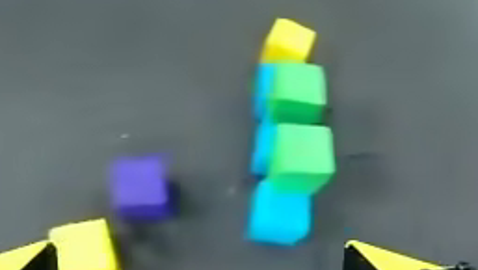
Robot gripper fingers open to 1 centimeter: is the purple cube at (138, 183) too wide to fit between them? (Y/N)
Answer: Y
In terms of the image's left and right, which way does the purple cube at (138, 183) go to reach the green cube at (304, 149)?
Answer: right
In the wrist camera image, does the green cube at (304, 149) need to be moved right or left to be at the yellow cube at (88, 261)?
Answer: left
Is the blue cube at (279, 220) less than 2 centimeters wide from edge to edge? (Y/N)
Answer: N
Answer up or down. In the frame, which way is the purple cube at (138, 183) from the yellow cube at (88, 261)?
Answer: up
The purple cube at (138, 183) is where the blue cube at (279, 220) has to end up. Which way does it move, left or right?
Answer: left
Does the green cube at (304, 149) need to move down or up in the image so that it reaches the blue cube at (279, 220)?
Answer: down
